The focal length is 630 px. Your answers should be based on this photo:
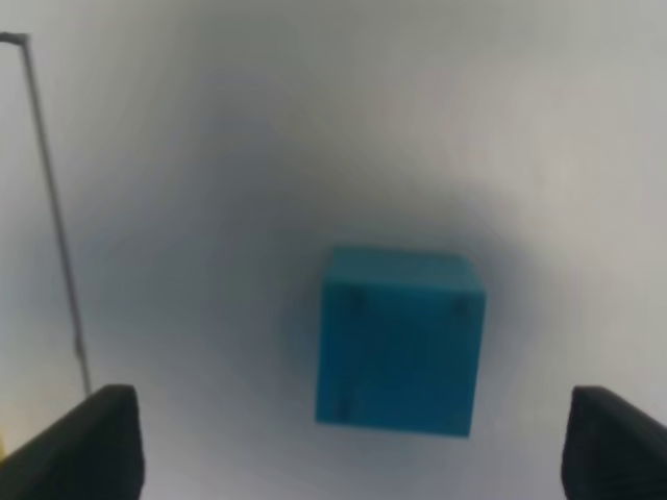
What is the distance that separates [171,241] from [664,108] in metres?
0.14

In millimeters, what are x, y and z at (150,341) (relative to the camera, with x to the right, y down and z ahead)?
(-59, 31, 205)

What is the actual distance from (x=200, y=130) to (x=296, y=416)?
3.82 inches

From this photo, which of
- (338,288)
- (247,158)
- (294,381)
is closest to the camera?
(338,288)

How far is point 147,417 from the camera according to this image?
21.5 centimetres

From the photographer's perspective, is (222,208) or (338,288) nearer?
(338,288)

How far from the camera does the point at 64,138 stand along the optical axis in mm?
184

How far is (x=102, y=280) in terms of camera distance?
0.20m

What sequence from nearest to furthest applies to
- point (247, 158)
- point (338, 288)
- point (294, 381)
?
point (338, 288), point (247, 158), point (294, 381)

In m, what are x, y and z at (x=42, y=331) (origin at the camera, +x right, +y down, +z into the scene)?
(-0.094, 0.028, 0.207)

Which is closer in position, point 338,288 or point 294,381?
point 338,288

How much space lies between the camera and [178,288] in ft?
0.65

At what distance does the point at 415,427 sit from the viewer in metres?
0.17

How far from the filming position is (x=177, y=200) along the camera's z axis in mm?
187

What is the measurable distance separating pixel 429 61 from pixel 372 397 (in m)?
0.09

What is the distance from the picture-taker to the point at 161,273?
0.20m

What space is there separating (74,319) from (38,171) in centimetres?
4.9

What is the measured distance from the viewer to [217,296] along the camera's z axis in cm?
19.8

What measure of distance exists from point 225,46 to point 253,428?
0.12 meters

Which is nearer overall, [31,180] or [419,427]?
[419,427]

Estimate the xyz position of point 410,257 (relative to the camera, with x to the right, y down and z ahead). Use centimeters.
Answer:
(2.2, 0.3, 18.3)

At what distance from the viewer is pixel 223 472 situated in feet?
0.72

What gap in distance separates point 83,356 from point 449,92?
14.2cm
